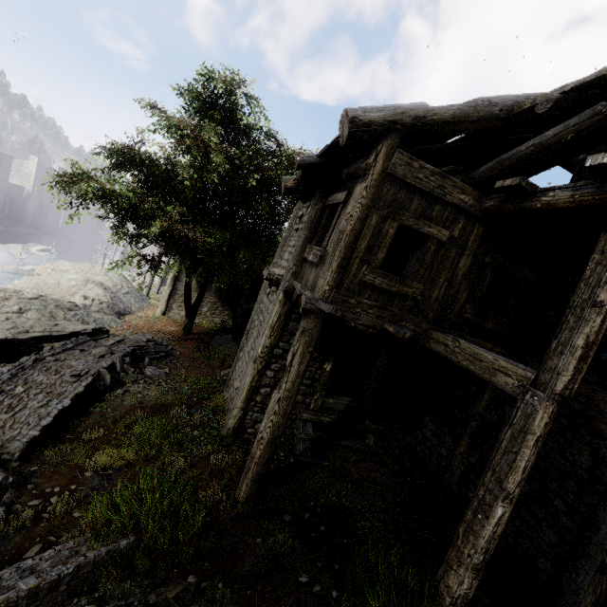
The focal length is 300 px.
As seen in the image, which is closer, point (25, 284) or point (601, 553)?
point (601, 553)

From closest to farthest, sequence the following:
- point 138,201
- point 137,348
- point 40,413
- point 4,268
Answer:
point 40,413 < point 138,201 < point 137,348 < point 4,268

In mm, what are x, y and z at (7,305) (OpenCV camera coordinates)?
(-12177, 97, 12469)

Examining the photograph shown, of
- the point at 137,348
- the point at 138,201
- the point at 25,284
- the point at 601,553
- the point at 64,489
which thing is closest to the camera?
the point at 601,553

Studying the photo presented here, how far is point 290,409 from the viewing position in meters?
5.71

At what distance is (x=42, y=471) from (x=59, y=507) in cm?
145

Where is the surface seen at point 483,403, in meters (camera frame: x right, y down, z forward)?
(4.12, 2.29, 6.95)

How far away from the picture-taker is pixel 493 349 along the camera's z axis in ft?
21.6

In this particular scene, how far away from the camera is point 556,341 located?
3.95 m

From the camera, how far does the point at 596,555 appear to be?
179 inches

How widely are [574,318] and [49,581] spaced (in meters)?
7.38

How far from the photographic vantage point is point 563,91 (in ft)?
15.2

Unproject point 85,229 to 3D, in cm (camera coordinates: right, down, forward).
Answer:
(-5365, -1812, 7481)

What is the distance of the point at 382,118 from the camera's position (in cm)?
502

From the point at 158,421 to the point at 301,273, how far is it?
506 centimetres

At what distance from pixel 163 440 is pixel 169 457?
2.88 ft

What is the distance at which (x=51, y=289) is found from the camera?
17875mm

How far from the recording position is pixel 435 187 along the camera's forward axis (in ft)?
18.2

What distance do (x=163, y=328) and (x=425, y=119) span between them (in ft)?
58.7

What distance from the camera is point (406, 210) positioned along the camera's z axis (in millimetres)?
5617

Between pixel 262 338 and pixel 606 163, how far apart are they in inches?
264

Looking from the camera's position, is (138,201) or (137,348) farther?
(137,348)

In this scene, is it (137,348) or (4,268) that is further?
(4,268)
